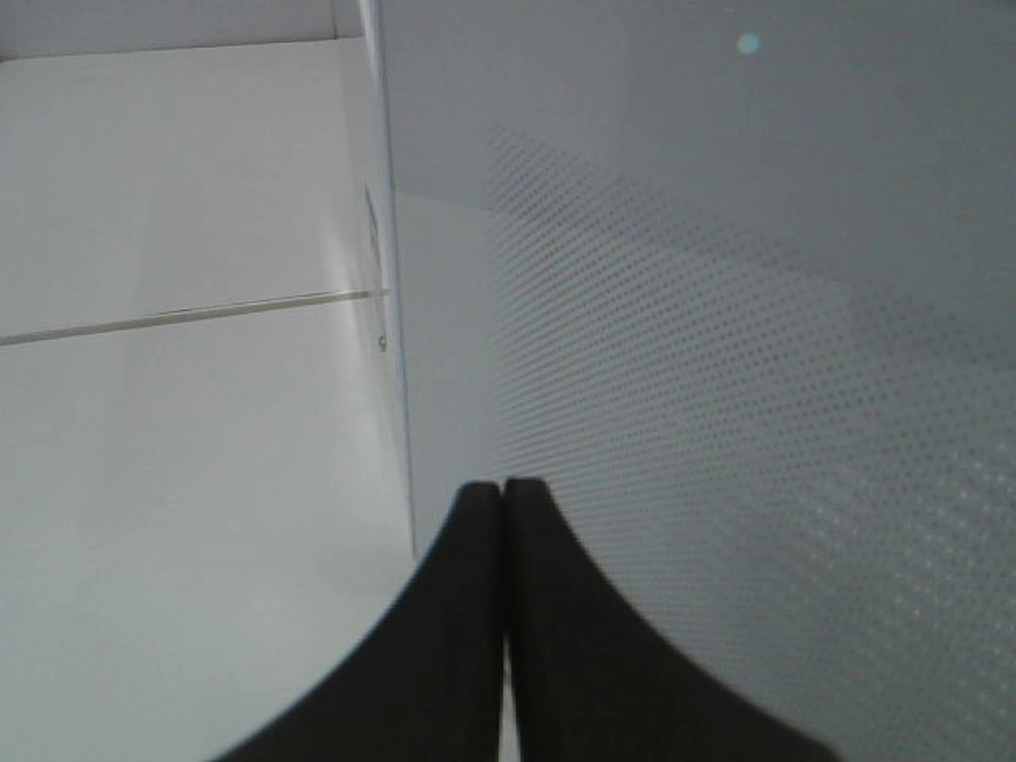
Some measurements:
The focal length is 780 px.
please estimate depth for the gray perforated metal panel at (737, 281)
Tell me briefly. The gray perforated metal panel at (737, 281) is at a depth of 14.8 cm.
